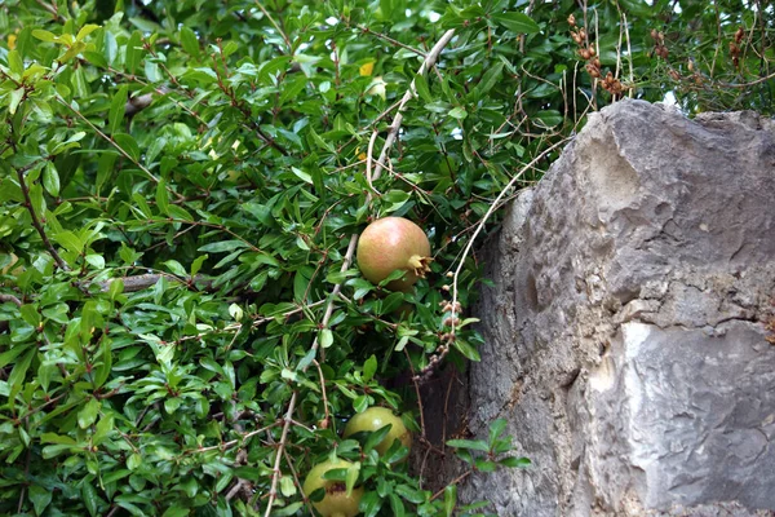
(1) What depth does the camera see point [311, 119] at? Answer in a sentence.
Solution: It's roughly 6 feet from the lens.
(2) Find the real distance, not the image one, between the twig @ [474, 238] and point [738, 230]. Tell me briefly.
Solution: About 1 foot, straight-line.
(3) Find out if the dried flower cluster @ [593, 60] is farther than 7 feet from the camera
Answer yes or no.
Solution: No
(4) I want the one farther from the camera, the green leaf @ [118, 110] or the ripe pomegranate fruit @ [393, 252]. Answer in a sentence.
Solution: The green leaf is further.
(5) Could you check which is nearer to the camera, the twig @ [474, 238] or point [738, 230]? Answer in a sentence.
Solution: Pretty sure it's point [738, 230].
